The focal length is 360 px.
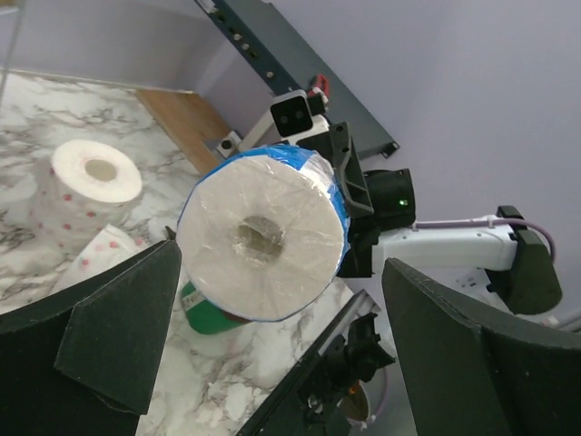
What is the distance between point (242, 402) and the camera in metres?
0.52

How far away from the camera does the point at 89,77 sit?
2.470 feet

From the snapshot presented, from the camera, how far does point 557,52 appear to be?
65.6cm

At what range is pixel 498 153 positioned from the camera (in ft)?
2.43

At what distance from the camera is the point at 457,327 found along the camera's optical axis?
0.266 feet

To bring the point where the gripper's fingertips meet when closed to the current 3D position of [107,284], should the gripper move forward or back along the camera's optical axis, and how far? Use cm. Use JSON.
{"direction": "back", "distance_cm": 5.0}

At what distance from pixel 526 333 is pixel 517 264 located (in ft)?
1.44

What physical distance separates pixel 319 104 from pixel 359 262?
206 millimetres

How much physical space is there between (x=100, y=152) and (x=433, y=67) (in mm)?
670

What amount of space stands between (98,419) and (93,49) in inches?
32.33

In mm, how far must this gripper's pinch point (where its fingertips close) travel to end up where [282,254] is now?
75

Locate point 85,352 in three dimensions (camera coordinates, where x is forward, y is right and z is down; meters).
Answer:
(0.082, -0.048, 0.030)

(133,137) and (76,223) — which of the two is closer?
(76,223)

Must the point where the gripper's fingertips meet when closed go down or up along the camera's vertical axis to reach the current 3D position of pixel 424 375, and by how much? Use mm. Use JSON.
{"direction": "down", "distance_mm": 25}

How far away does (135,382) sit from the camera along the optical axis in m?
0.11

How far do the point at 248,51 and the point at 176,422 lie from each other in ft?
1.92

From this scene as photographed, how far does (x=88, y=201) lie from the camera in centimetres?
42.6

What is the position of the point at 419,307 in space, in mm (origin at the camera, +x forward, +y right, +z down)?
(105, 38, 25)

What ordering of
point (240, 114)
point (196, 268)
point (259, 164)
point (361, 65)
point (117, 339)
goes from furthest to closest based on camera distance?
point (240, 114), point (361, 65), point (196, 268), point (259, 164), point (117, 339)

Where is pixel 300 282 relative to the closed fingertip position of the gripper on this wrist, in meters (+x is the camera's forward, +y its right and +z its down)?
(0.078, 0.011, 0.019)

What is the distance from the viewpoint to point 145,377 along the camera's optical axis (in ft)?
0.38

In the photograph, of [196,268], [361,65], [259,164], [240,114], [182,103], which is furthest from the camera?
[240,114]

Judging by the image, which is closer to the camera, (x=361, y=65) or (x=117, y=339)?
(x=117, y=339)

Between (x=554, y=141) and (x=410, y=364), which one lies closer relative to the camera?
(x=410, y=364)

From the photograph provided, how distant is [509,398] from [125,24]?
2.867 ft

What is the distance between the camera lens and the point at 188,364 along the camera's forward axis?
500 mm

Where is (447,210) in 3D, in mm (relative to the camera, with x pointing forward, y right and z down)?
(815, 355, -28)
